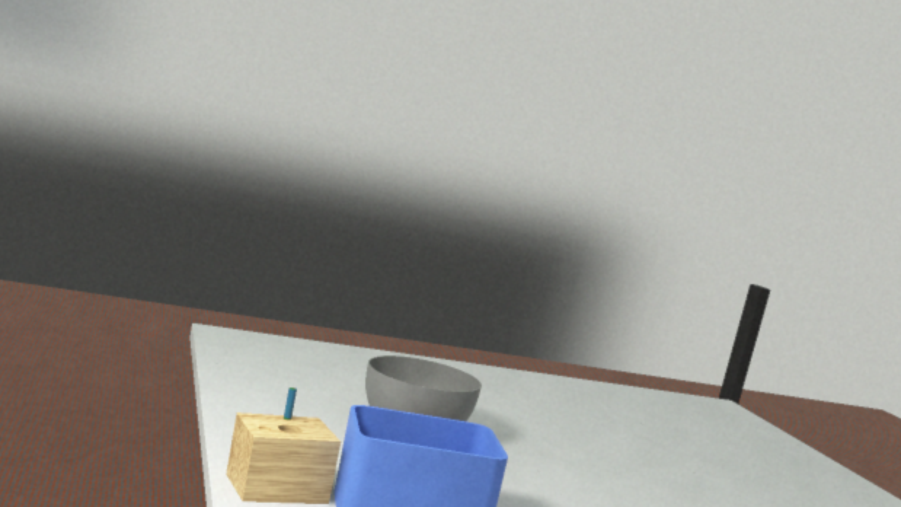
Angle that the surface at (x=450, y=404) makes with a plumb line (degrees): 5
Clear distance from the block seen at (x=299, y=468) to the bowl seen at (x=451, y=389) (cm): 21
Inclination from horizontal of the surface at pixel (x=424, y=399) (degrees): 86
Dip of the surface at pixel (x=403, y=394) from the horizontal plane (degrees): 86
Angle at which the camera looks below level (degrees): 7
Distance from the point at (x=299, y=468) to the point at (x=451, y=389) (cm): 45
